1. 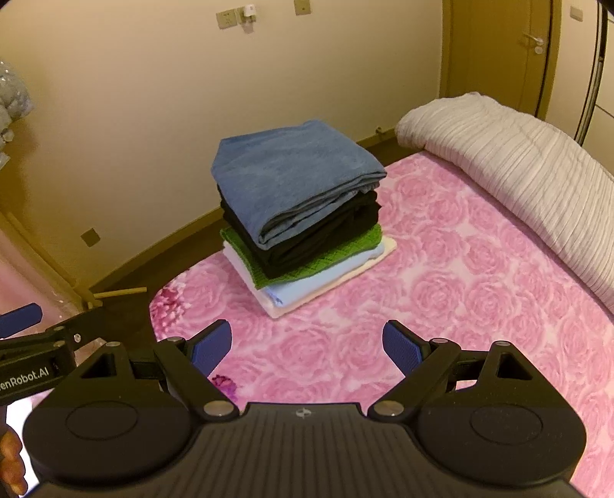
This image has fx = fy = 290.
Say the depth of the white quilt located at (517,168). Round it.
Around 0.59 meters.
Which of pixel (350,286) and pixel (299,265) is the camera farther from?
Pixel (350,286), it's more distant.
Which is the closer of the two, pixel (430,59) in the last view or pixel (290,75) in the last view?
Pixel (290,75) in the last view is closer.
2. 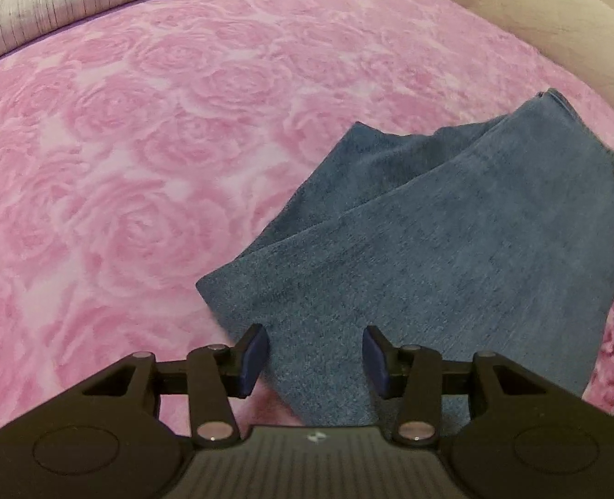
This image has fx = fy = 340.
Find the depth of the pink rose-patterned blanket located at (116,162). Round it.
0.26 meters or so.
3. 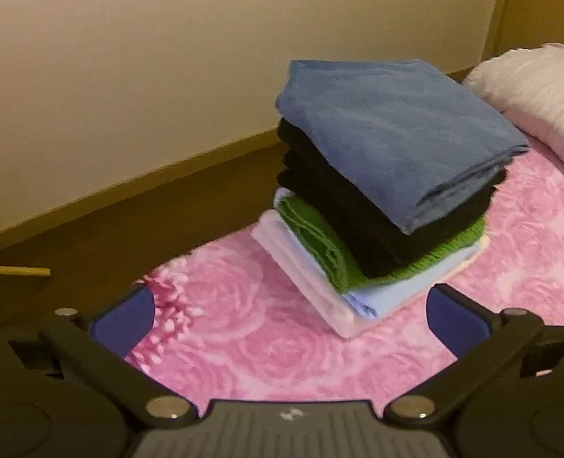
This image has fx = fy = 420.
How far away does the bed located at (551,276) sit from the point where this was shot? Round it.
Estimated at 0.62 meters.
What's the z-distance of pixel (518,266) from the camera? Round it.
0.63 meters or so.
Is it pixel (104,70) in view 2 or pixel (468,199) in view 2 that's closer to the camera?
Should be pixel (468,199) in view 2.
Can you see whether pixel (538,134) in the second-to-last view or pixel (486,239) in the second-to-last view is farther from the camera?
Pixel (538,134) in the second-to-last view is further away.
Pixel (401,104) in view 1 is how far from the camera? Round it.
Somewhere near 1.71 meters.
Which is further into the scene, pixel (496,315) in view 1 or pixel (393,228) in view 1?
My answer is pixel (393,228) in view 1.
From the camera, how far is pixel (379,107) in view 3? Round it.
Close to 0.46 meters.
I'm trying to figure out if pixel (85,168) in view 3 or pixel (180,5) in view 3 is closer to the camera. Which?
pixel (180,5) in view 3
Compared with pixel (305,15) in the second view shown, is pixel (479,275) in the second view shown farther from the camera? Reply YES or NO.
NO
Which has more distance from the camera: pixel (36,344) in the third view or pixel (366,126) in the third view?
I think pixel (366,126) in the third view.
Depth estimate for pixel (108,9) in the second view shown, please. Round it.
It's roughly 0.46 meters from the lens.
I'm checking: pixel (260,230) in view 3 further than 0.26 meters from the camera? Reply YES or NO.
YES
